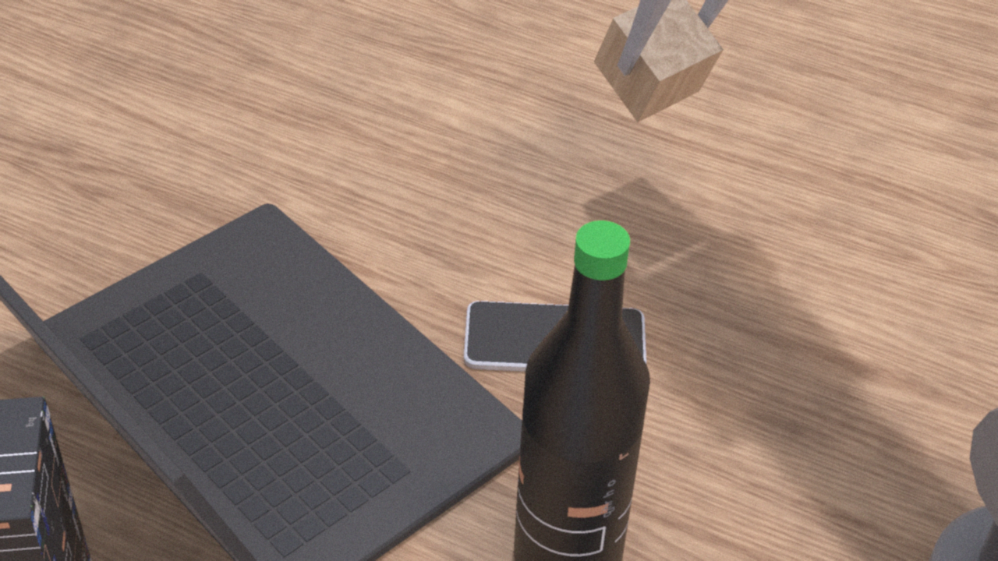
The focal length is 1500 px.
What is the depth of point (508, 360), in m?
1.15
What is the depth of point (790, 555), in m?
1.04
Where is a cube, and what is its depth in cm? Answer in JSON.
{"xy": [660, 60], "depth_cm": 113.5}
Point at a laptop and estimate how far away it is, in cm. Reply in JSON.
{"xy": [279, 394], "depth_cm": 111.3}
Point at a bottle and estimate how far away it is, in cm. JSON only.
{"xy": [582, 415], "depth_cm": 87.8}
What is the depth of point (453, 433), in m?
1.09
